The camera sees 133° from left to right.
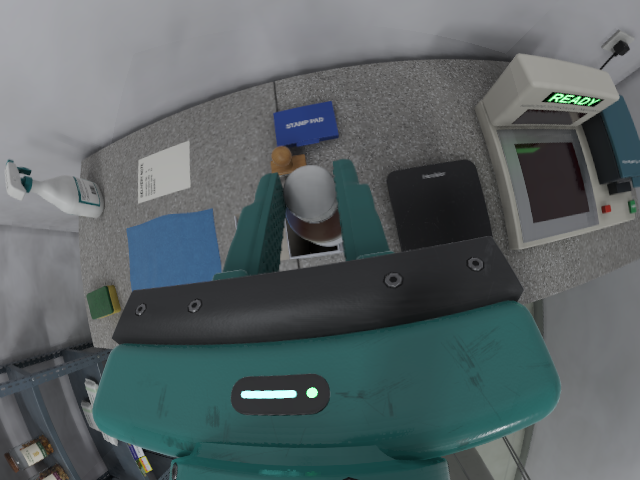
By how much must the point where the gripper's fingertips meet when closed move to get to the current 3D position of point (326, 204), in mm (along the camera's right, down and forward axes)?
(10, 13, -5)

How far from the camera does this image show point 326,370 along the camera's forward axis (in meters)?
0.047

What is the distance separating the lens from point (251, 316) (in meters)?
0.060

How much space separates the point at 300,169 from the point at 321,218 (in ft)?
0.097

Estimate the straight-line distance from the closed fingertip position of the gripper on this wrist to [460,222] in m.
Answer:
0.361

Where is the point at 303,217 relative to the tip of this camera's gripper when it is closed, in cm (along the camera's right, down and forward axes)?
(-0.3, 2.0, -0.4)

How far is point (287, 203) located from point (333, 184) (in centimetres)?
2.7

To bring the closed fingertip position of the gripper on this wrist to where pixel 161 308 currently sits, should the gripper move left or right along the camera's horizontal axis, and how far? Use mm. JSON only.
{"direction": "left", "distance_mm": 38}

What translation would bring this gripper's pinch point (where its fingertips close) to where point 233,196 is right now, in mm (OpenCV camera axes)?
(-153, -48, 337)

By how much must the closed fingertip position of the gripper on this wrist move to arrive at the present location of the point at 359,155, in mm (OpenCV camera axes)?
(75, -115, 313)

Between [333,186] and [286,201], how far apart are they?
26mm

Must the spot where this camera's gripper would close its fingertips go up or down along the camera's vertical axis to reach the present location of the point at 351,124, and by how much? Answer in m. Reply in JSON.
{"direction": "up", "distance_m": 0.177}

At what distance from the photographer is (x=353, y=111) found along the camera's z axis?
18.42 inches

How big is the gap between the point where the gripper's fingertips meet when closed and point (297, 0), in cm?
36.2

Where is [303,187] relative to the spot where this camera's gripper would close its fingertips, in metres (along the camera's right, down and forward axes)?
(-0.003, 0.004, -0.004)

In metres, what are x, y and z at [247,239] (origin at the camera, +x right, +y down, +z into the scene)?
(-0.028, 0.000, 0.103)

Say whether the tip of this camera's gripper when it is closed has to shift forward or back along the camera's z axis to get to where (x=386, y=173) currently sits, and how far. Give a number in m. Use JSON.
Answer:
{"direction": "forward", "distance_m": 0.306}

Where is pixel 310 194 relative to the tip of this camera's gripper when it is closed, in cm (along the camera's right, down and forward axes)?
(0.1, 0.8, -0.4)

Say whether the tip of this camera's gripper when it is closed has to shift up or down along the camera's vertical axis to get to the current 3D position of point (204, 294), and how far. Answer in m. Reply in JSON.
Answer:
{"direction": "down", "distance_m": 0.047}

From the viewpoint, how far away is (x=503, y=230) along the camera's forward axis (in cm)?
42.4
